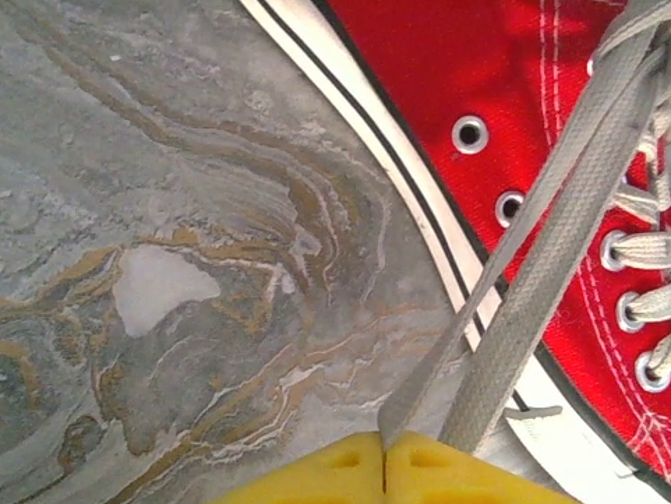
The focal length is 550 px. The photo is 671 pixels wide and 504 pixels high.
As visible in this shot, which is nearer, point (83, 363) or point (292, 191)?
point (83, 363)

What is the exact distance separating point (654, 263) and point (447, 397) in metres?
0.063

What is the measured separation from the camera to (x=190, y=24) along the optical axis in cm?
13.8

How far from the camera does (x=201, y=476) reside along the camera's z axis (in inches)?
4.55

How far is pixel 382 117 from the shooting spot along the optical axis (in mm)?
132

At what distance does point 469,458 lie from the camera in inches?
3.02

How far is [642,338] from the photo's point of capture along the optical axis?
0.127 m

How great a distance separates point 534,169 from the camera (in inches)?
4.72

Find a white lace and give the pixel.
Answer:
[548,236]

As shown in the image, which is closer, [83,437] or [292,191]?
[83,437]

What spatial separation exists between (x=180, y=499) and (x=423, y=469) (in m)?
0.061

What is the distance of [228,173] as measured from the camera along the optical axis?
13.4cm

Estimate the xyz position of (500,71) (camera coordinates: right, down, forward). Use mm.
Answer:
(36, -39, 116)

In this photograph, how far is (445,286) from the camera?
0.501 feet

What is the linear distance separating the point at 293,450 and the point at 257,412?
0.012 metres

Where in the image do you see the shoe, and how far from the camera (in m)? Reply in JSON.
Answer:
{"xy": [476, 48], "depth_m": 0.115}

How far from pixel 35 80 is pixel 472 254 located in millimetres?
104

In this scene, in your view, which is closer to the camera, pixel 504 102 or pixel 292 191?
pixel 504 102

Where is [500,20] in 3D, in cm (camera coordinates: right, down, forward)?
(3.5, -4.9, 11.3)
